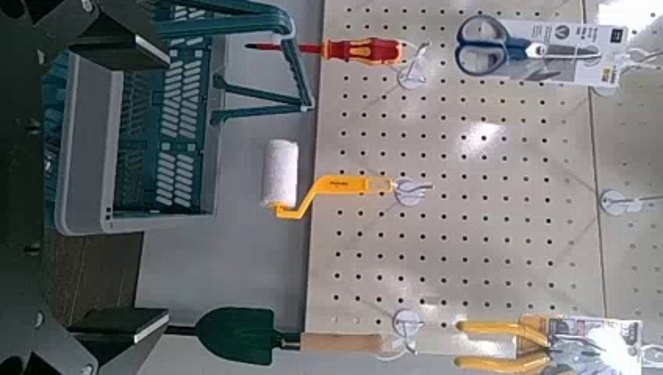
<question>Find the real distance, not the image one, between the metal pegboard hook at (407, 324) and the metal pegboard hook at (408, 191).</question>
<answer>Close to 7.1 in.</answer>
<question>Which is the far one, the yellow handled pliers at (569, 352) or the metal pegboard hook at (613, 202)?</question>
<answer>the metal pegboard hook</answer>
